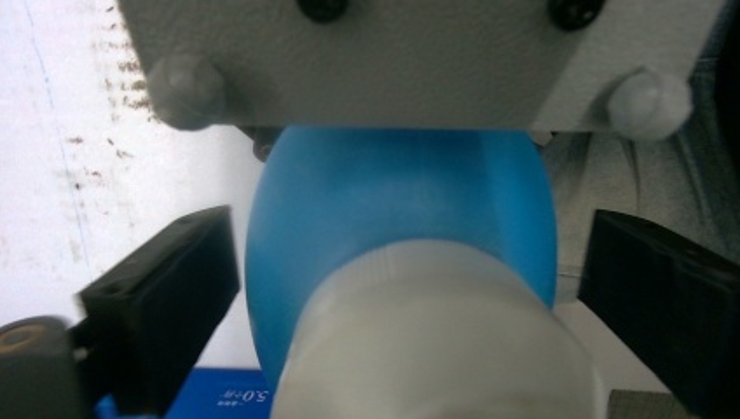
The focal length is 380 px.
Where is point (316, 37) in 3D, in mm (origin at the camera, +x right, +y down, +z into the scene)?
(-9, -28, 62)

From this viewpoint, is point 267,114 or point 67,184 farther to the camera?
point 67,184

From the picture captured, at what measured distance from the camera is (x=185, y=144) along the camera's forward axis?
251 millimetres

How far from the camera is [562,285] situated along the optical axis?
384 millimetres

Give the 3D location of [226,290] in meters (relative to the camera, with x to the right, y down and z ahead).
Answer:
(-0.035, 0.020, 0.092)

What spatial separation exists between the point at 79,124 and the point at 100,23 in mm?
66

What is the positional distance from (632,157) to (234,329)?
0.401 meters

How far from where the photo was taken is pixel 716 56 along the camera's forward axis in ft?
1.036

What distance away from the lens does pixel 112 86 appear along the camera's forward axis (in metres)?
0.241

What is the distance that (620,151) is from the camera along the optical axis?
382 millimetres

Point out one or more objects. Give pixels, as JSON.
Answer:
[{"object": "white cap", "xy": [445, 341]}]

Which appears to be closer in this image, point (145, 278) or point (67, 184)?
point (145, 278)

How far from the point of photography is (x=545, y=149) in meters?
0.426

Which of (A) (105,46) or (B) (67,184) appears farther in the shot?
(B) (67,184)

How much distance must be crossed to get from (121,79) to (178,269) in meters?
0.227

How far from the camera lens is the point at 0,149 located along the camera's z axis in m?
0.252

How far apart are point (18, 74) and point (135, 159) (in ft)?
0.276

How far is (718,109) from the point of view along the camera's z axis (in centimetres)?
32.4
